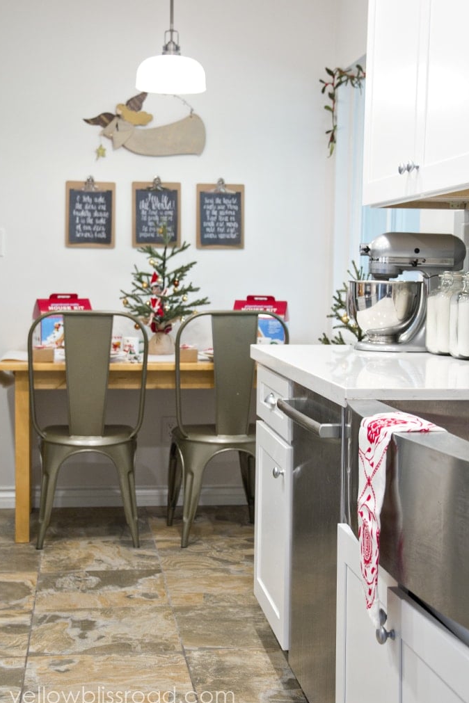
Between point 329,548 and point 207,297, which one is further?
point 207,297

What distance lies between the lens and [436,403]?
1622 millimetres

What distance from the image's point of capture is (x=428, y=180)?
2036 mm

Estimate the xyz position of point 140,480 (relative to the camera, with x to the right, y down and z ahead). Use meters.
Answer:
(-0.45, 0.62, 4.08)

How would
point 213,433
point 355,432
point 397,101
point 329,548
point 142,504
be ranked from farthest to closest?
point 142,504, point 213,433, point 397,101, point 329,548, point 355,432

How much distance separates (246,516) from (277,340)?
2.72ft

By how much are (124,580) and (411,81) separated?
193cm

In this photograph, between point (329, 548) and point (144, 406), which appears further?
point (144, 406)

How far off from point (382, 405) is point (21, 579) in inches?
76.5

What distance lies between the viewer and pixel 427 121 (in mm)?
2054

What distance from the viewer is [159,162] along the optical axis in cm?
397

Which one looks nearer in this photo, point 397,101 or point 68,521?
point 397,101

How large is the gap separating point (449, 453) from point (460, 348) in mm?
1163

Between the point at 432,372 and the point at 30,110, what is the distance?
8.68 feet

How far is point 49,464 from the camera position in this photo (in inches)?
134

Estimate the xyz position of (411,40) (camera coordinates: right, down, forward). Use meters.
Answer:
(0.45, -0.79, 2.14)

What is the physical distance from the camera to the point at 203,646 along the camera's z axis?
8.15 feet

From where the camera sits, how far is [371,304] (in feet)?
8.00

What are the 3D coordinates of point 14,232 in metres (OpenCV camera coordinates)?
(-1.01, -0.55, 3.89)

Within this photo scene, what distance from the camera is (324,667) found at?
1832 mm

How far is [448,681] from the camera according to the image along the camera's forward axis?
1.06 m

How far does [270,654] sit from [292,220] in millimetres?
2242

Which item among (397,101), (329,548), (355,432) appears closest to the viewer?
(355,432)
